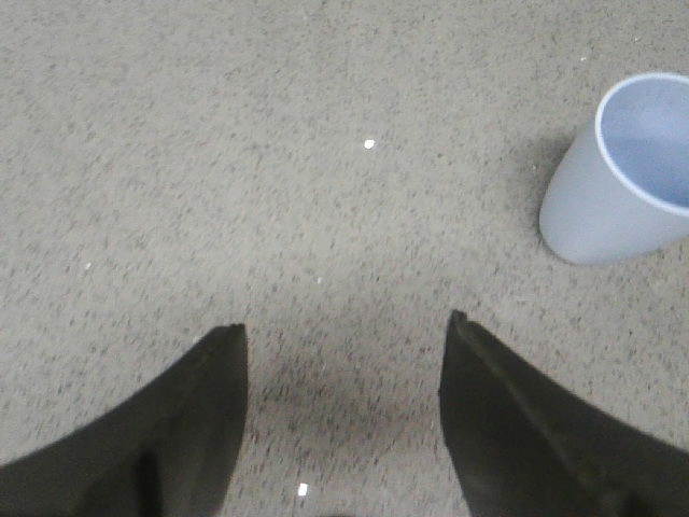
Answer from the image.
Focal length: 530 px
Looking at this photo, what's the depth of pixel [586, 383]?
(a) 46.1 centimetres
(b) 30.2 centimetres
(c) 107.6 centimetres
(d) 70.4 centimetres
b
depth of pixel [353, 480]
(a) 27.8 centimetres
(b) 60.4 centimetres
a
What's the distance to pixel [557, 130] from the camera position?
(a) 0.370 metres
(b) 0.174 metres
a
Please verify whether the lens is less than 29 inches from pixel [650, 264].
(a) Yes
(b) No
a
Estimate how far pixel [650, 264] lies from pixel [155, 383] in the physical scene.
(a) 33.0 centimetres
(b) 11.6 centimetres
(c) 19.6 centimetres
a
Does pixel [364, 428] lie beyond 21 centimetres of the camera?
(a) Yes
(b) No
a
